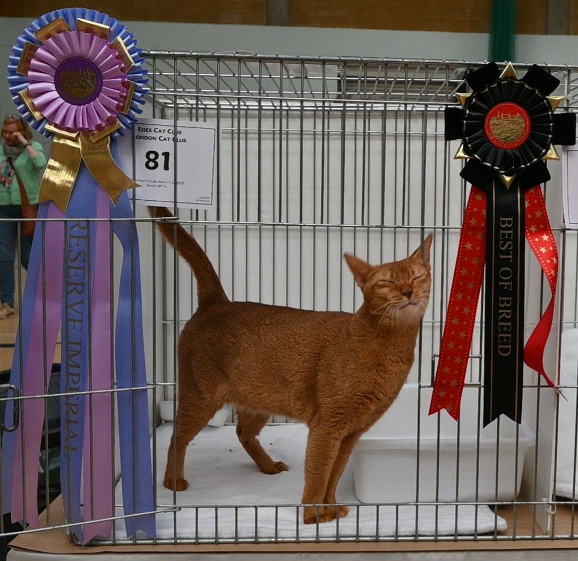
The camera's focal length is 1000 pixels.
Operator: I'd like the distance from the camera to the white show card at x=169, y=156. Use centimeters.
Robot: 132.0 centimeters
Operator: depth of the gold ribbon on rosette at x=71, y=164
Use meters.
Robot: 1.291 meters
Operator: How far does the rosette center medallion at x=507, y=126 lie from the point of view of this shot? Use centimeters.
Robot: 131.0 centimeters
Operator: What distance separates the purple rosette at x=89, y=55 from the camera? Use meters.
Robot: 1.261 meters
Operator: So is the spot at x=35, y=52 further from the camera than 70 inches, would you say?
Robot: Nope
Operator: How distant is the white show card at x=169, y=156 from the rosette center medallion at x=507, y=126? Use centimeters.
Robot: 44.6 centimeters
